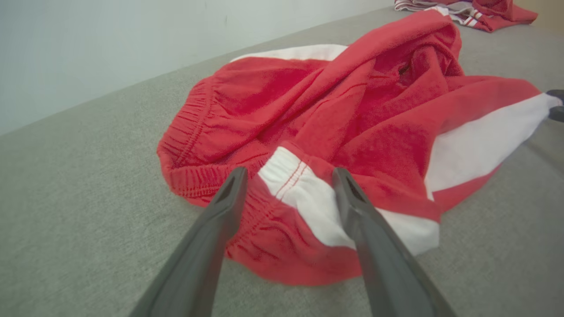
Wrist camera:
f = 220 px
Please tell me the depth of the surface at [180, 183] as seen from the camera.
It's about 11.8 centimeters away.
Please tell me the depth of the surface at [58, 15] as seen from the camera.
It's about 31.8 centimeters away.
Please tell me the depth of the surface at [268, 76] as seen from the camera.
It's about 16.9 centimeters away.
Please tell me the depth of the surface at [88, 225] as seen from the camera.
It's about 13.7 centimeters away.
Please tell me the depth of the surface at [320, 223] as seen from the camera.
It's about 9.7 centimeters away.
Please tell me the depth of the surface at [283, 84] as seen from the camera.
It's about 17.4 centimeters away.
